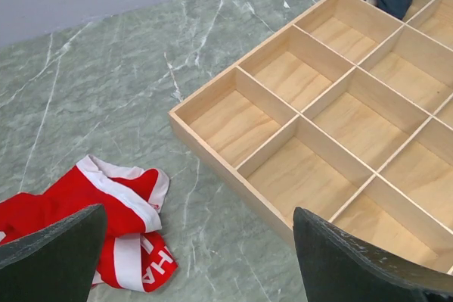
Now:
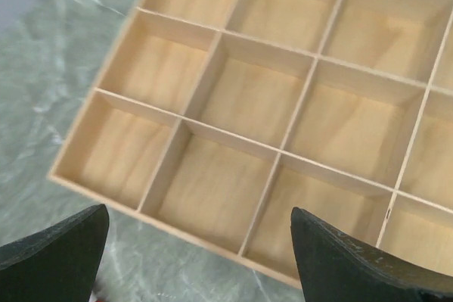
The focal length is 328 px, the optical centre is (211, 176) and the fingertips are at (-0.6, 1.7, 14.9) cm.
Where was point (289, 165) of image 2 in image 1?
[372, 194]
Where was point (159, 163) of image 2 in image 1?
[264, 144]
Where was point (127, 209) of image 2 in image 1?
[227, 164]
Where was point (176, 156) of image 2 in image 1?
[276, 146]
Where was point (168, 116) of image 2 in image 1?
[287, 111]
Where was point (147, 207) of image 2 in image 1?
[241, 171]
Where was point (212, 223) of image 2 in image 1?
[287, 210]
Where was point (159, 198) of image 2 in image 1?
[250, 171]
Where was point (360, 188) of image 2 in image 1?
[431, 237]
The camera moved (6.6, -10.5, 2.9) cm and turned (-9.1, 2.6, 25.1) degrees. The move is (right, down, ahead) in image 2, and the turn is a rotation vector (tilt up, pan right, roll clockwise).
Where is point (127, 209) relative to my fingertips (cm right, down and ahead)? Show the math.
In image 1: (227, 164)
Lens distortion: small
Without the rotation = (227, 164) rotated by (9.1, -2.6, -25.1) degrees = (195, 110)
Shift in y = 110 − 209 = -99 px
Pixels from centre = 110 − 176 = -66 px
Depth = (focal length × move down − pixels from centre × move ahead) / shift = (328 × (-10.5) − (-66) × 2.9) / (-99) = (-3444 − (-191.4)) / (-99) = -3252.6 / (-99) = 32.9 cm
Right of the camera = (x − centre x) × depth / focal length = (127 − 211) × 32.9 / 328 = -8.4 cm
Down from the camera = (y − centre y) × depth / focal length = (209 − 176) × 32.9 / 328 = 3.3 cm
Offset = (right, down, depth) − fingertips = (-8.4, 3.3, 32.9) − (-0.6, 1.7, 14.9) = (-7.8, 1.6, 18.0) cm
Between the fingers? no
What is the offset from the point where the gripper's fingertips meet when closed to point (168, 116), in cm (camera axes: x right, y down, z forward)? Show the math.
In image 1: (287, 111)
Lens distortion: small
Without the rotation = (287, 111) rotated by (9.1, -2.6, -25.1) degrees = (228, 32)
Shift in y = 32 − 116 = -84 px
Pixels from centre = 32 − 176 = -144 px
Depth = (focal length × move down − pixels from centre × move ahead) / shift = (328 × (-10.5) − (-144) × 2.9) / (-84) = (-3444 − (-417.6)) / (-84) = -3026.4 / (-84) = 36.0 cm
Right of the camera = (x − centre x) × depth / focal length = (168 − 211) × 36.0 / 328 = -4.7 cm
Down from the camera = (y − centre y) × depth / focal length = (116 − 176) × 36.0 / 328 = -6.6 cm
Offset = (right, down, depth) − fingertips = (-4.7, -6.6, 36.0) − (-0.6, 1.7, 14.9) = (-4.1, -8.3, 21.1) cm
Between the fingers? no
